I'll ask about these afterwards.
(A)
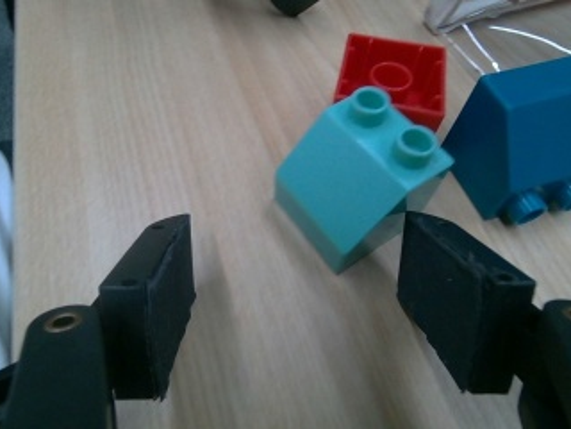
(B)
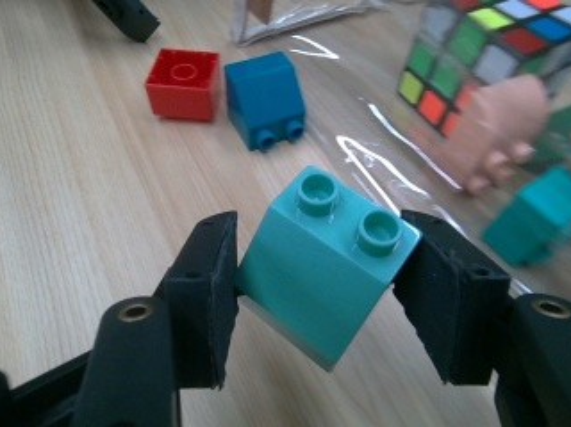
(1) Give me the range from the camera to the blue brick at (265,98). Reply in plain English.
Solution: From the viewpoint of this photo, the blue brick at (265,98) is 18.2 cm away.
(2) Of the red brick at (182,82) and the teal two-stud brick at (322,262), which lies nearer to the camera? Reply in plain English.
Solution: The nearer to the camera, of the red brick at (182,82) and the teal two-stud brick at (322,262), is the teal two-stud brick.
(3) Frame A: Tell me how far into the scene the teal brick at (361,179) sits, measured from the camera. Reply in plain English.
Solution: The camera is separated from the teal brick at (361,179) by 9.7 cm.
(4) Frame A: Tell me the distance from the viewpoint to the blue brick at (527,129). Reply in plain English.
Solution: Measured from the camera, the blue brick at (527,129) is 10.4 cm away.
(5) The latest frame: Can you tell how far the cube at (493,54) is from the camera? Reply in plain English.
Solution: The distance between the lens and the cube at (493,54) is 16.3 cm.
